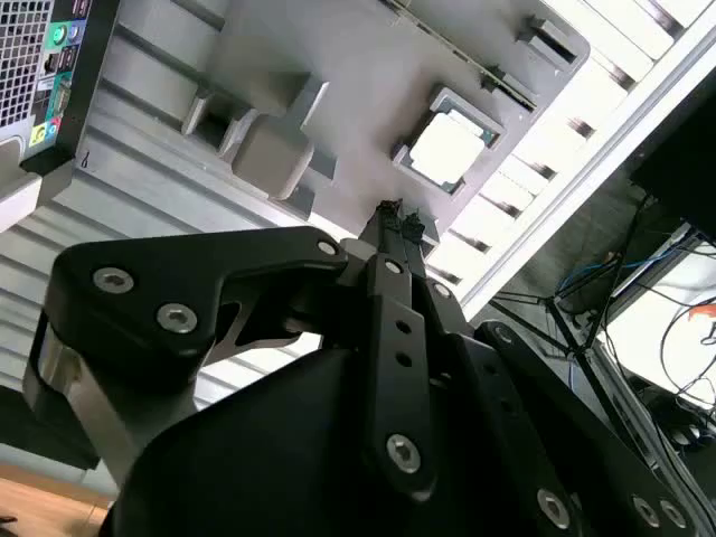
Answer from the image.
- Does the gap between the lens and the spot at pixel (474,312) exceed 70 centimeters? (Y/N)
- N
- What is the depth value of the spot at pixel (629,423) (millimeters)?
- Approximately 1067 millimeters.
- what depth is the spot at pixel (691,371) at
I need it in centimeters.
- I'd estimate 144.3 centimeters.
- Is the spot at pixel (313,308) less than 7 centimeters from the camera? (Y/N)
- N
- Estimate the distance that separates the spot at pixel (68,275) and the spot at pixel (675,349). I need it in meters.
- Roughly 1.708 meters.
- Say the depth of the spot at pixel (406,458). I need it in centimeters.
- Roughly 6.4 centimeters from the viewpoint.
